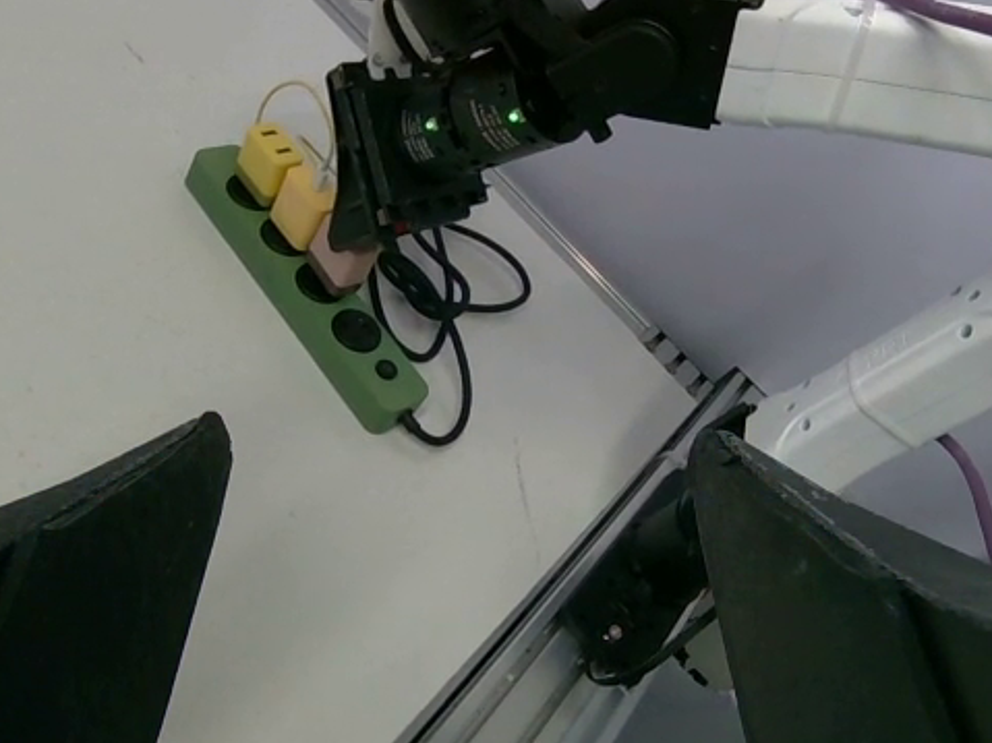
Q1. Which half of the picture would contain the green power strip, right or left, after a flip that keeps the left and right edges where they are? Answer in JSON.
A1. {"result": "left"}

Q2. To slide the green power strip away from the centre of the photo, which side of it should I push, right or left? Answer in JSON.
A2. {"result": "right"}

Q3. If you were aiming the camera, would you swing it right or left to put the yellow plug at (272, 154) dead centre? Answer in JSON.
A3. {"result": "left"}

Q4. Tearing strips off a print of this image starting at its bottom, which of the green power strip or the yellow plug is torn away first? Answer in JSON.
A4. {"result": "the green power strip"}

